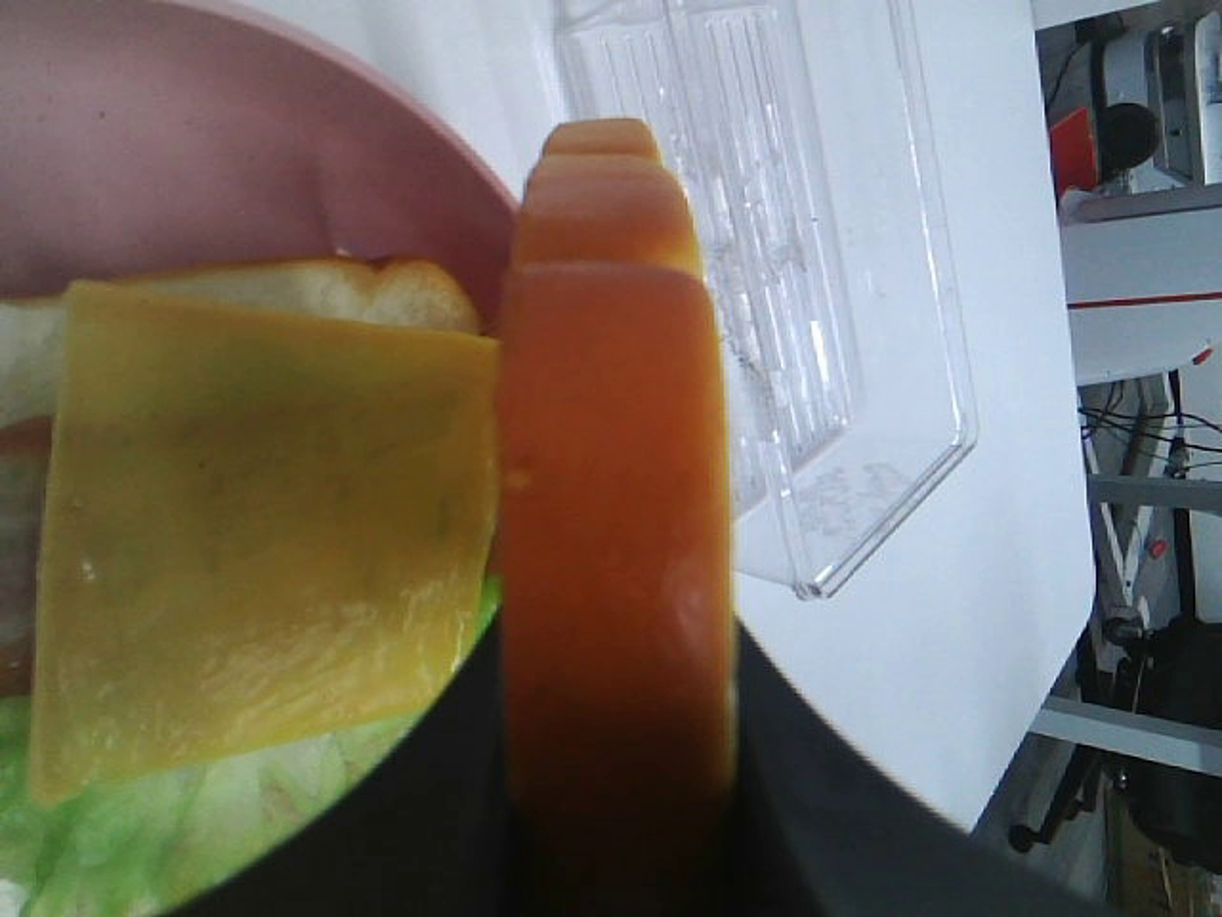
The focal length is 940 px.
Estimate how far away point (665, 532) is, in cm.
6.7
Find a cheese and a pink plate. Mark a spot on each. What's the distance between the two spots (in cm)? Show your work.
Cheese: at (273, 486), depth ≈ 17.0 cm
Pink plate: at (180, 134), depth ≈ 18.2 cm
Offset across the image ≈ 7.0 cm
Depth offset = 18.2 − 17.0 = 1.2 cm
Straight-line distance = √(offset across the image² + depth offset²) = √(7.0² + 1.2²) = 7.1 cm
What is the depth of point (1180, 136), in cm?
289.9
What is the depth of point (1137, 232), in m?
1.637
